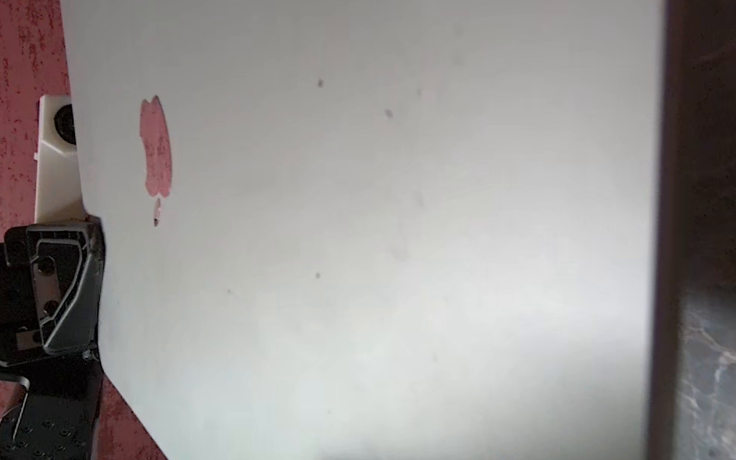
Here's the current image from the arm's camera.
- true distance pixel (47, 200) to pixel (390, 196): 31.5 cm
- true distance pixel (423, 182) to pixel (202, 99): 8.5 cm
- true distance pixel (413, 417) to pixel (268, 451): 5.8 cm
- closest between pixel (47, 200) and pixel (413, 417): Pixel (413, 417)
